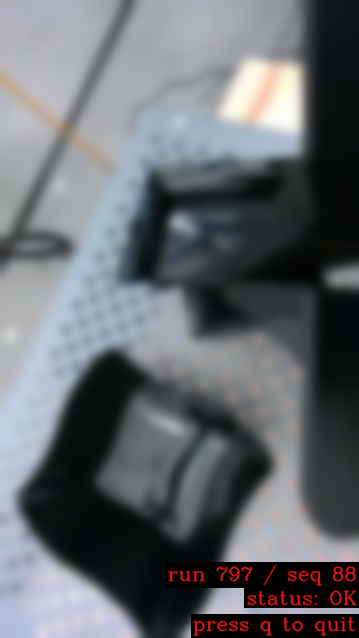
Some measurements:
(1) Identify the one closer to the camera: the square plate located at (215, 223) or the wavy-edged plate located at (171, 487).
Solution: the square plate
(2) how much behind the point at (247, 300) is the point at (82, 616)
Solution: 7.4 cm
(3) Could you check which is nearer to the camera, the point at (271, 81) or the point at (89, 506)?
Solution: the point at (89, 506)
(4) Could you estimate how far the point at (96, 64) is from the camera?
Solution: 147.9 cm
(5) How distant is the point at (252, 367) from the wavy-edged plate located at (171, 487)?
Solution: 7.2 cm
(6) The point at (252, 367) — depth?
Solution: 16.0 cm
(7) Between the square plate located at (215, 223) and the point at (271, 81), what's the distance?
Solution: 32.2 cm
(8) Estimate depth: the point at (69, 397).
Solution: 14.3 cm
